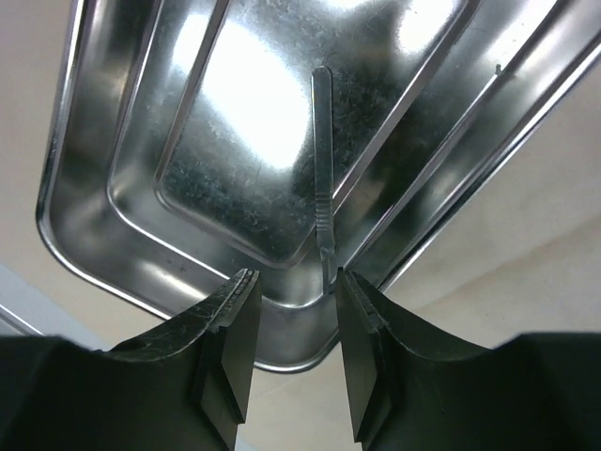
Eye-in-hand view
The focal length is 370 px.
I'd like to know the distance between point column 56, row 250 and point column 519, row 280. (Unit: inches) 9.6 inches.
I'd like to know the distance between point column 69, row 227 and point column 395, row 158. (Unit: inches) 6.7 inches.
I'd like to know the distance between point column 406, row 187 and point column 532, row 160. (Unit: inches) 2.2 inches.
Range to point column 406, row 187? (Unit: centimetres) 18.3 centimetres.
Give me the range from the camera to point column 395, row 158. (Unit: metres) 0.177 metres.
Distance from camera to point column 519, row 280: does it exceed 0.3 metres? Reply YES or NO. NO.
